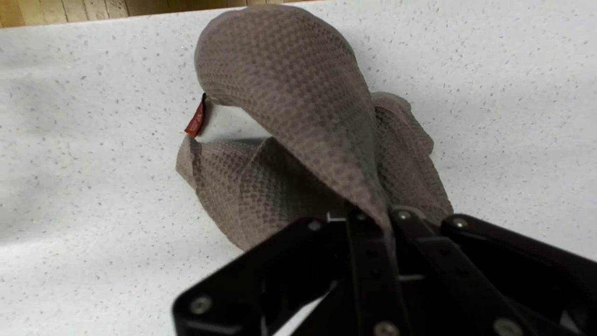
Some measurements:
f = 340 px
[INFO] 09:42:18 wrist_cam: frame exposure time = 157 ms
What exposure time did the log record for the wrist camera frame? The log recorded an exposure time of 157 ms.
Looking at this photo, what's the depth of the towel @ (288, 83) (cm)? Return JSON. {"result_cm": 14.3}
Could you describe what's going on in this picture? A black gripper reaches in from the bottom edge and appears to be holding a crumpled, textured cloth. The cloth rests on a pale, speckled surface. A bit of wood-coloured surface shows along the top left.
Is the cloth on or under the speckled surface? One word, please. On
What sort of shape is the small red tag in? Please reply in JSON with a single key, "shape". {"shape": "narrow strip"}
